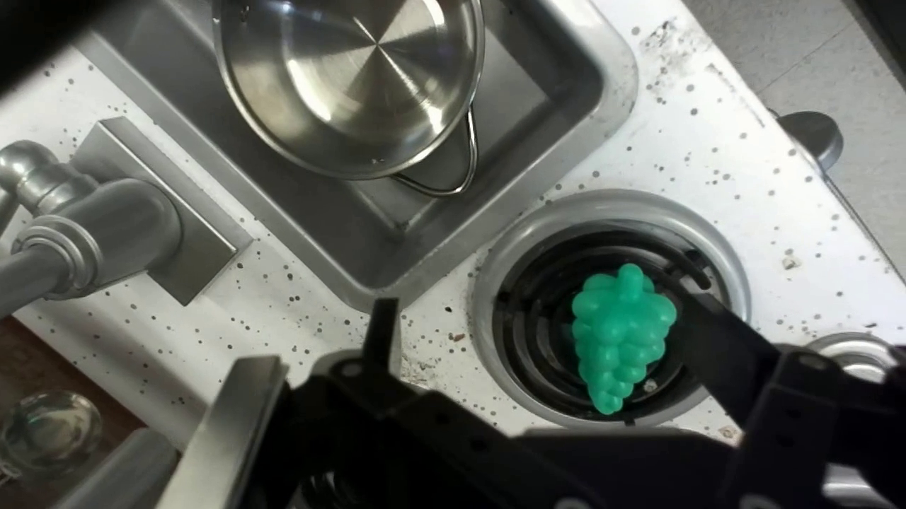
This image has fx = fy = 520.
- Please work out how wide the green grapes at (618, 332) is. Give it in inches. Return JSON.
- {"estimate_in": 1.6}
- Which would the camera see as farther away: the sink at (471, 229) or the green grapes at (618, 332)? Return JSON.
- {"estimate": "sink"}
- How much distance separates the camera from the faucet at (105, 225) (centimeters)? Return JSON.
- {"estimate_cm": 22.1}
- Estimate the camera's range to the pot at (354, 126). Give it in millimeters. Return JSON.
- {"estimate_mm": 281}
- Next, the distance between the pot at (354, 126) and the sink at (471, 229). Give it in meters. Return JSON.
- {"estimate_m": 0.089}
